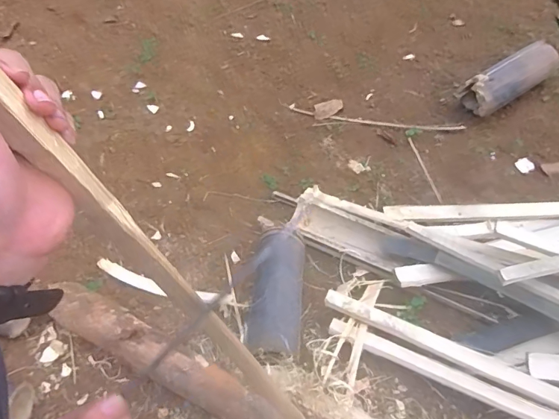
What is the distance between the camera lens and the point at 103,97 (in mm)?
1150

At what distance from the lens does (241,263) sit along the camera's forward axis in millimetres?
861

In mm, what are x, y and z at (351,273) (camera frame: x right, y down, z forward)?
(141, 127, 858)

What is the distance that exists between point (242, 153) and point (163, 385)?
55.6 cm

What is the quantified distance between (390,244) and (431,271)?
0.302 feet

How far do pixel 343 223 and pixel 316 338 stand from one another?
245 mm

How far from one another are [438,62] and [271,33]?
519mm

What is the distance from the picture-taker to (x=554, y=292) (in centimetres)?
74.7

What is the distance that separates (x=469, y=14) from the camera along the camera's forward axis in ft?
4.79

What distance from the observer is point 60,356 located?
0.73 m

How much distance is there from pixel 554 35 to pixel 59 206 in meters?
1.60

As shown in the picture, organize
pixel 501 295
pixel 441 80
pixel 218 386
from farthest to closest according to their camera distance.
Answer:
pixel 441 80 > pixel 501 295 > pixel 218 386

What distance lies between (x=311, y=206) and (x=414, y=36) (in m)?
0.80

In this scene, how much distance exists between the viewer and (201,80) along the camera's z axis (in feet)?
3.96

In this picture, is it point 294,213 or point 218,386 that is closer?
point 218,386

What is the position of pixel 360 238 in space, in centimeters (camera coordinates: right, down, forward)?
(16.4, 6.0, 88.4)

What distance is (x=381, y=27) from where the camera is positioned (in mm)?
1422

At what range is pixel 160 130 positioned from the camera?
3.552 feet

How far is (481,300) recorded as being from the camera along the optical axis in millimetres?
799

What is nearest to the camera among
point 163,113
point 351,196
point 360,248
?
point 360,248

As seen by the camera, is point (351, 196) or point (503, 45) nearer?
point (351, 196)

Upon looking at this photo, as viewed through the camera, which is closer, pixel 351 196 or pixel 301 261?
pixel 301 261

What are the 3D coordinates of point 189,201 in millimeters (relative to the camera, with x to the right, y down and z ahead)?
(-191, -17, 951)
